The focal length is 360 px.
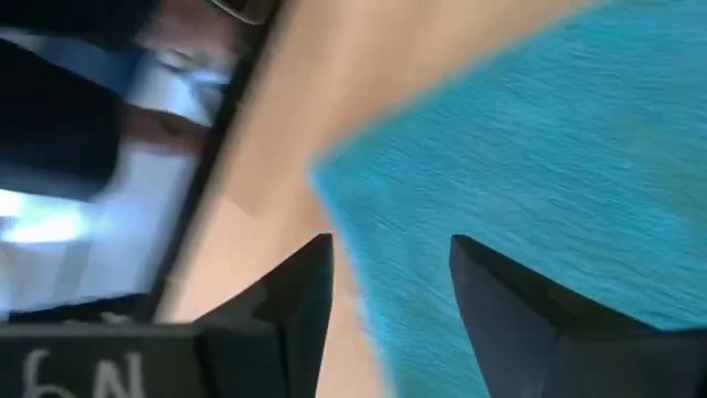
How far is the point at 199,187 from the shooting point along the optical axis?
23.8 centimetres

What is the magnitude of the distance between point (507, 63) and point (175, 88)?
21.0cm

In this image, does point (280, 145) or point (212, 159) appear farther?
point (212, 159)

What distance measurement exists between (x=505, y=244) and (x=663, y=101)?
0.07 m

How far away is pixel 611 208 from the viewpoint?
5.15 inches

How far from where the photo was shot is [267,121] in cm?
21.4

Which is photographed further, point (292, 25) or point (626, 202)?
point (292, 25)

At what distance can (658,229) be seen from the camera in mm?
124

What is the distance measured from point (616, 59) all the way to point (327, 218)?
0.462 feet

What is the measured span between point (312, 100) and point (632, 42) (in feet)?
0.47

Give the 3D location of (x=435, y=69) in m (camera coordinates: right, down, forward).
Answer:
(0.039, -0.061, 0.167)

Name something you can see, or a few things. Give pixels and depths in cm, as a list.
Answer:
- teal towel (530, 166): 14.5 cm

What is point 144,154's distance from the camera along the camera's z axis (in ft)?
0.85

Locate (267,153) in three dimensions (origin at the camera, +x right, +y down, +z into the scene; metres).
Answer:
(-0.050, -0.027, 0.212)

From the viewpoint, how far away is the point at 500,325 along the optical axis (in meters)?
0.07

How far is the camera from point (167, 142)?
250 millimetres

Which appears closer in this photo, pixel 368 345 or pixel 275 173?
pixel 368 345

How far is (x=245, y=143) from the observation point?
22.1 cm
